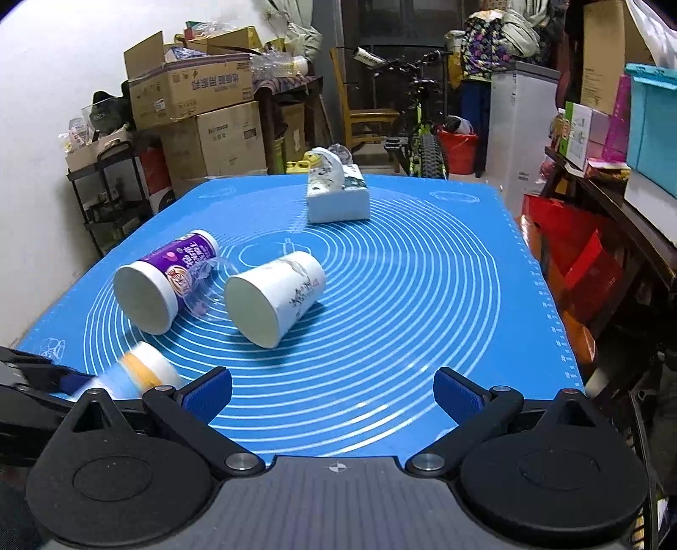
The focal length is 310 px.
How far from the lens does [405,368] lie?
0.247 metres

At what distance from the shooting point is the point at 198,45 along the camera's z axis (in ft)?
3.156

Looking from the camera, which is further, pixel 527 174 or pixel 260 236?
pixel 527 174

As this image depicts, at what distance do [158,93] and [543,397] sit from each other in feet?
4.173

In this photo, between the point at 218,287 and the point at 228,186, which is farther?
the point at 228,186

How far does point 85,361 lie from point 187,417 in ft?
1.021

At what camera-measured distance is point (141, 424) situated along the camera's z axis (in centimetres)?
7.5

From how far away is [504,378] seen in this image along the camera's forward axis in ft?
0.746

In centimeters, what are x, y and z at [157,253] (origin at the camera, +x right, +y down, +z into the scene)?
(-18.9, -4.4, 28.6)

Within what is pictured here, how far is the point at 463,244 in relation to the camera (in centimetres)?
39.6

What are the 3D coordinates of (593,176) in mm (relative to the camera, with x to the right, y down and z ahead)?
(723, -340, 632)

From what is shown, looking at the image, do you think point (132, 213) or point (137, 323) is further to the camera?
point (132, 213)

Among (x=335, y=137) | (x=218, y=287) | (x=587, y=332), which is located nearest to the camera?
(x=218, y=287)

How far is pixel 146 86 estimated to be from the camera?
2.588 feet

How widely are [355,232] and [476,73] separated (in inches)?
74.94

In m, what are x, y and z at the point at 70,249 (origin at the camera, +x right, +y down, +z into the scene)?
(-1.238, -0.215, 1.048)

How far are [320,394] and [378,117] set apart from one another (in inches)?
84.65

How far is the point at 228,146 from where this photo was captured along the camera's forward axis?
1122mm

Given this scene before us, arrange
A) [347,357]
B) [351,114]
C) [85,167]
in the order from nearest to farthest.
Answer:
[347,357], [85,167], [351,114]

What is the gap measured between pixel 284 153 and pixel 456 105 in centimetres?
152.3

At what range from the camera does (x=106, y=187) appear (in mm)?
896

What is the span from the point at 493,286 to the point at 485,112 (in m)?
2.031

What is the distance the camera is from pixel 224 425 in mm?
212
